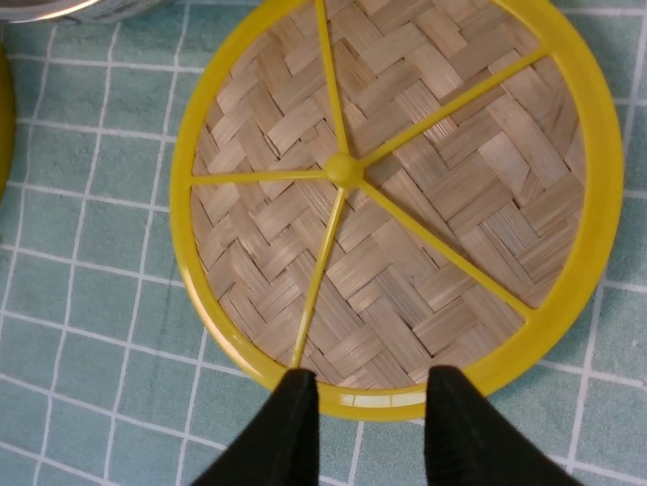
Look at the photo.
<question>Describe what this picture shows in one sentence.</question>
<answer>A round woven disc with a yellow rim and five yellow spokes lies on a blue-green surface with a white grid.</answer>
<question>Estimate how far from the lens pixel (1, 262) is. Measure in centimetres. Number only.</question>
<answer>40.1</answer>
<question>Where along the depth axis is the flat woven lid at (373, 206), counting from the camera? Measure in centimetres. Number only.</question>
<answer>27.5</answer>
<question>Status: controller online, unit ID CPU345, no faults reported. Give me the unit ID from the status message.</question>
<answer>The unit ID is CPU345.</answer>
<question>Quick one: depth of pixel (122, 384)? Measure in centimetres. Number only.</question>
<answer>35.5</answer>
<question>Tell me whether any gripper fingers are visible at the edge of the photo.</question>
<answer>Yes, two dark gripper fingers are visible at the bottom edge.</answer>
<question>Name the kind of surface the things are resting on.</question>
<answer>A blue-green surface with white grid lines</answer>
<question>the depth at pixel (619, 440)? Measure in centimetres. Number only.</question>
<answer>25.4</answer>
